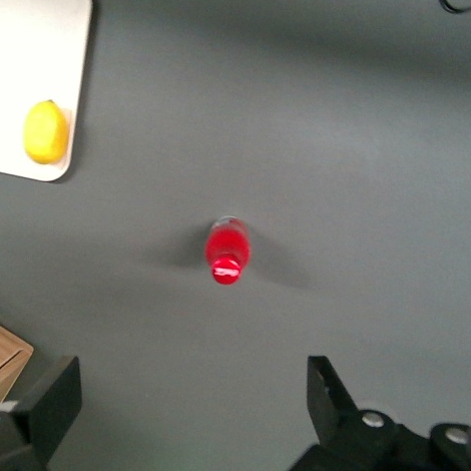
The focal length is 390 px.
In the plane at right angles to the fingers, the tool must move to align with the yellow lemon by 20.9 cm to the left and 12.6 cm up.
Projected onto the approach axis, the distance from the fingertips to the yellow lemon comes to 35.7 cm.
